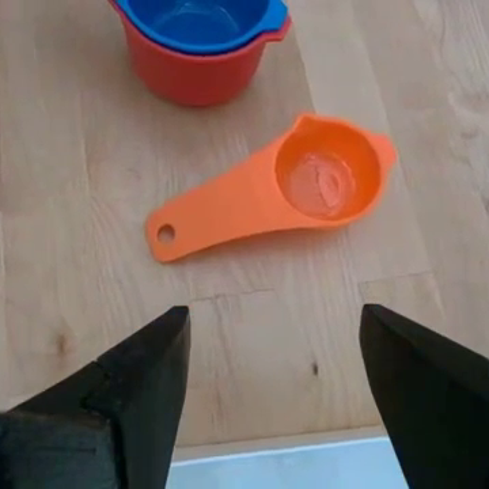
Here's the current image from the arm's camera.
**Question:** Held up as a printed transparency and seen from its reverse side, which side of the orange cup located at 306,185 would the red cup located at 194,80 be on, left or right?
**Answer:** right

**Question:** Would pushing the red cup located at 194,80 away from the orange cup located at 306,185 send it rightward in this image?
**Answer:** no

